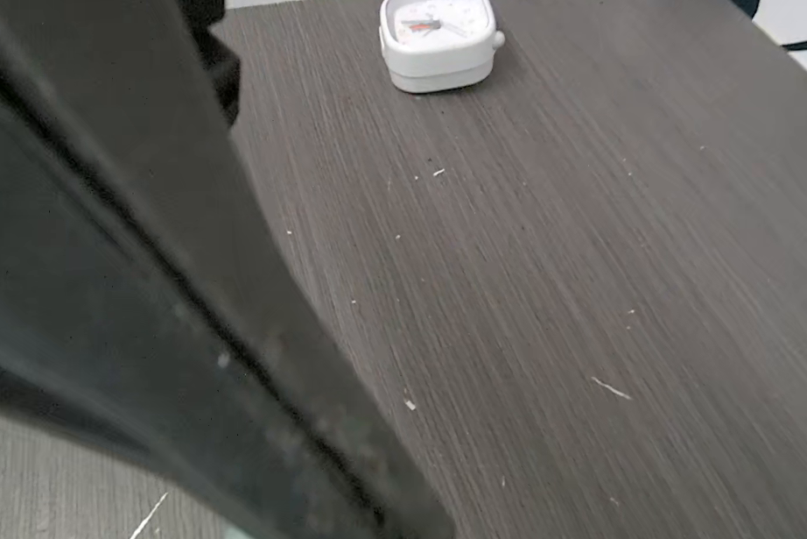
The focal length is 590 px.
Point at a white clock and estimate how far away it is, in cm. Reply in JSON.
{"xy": [438, 36], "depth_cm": 47.1}
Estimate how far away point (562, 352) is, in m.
0.350
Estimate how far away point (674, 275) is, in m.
0.389
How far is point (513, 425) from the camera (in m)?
0.322
